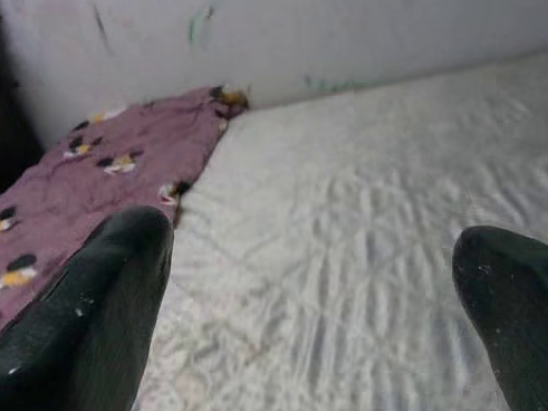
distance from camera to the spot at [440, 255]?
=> 61.1 cm.
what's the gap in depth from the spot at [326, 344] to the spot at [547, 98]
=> 43.0 cm.
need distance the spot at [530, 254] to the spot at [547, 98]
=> 105.3 cm.
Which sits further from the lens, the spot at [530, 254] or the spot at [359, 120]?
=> The spot at [359, 120].
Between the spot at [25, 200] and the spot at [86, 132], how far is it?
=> 35.0 cm.
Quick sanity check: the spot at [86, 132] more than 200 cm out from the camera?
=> No.
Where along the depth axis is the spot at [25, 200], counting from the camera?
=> 117.1 cm.
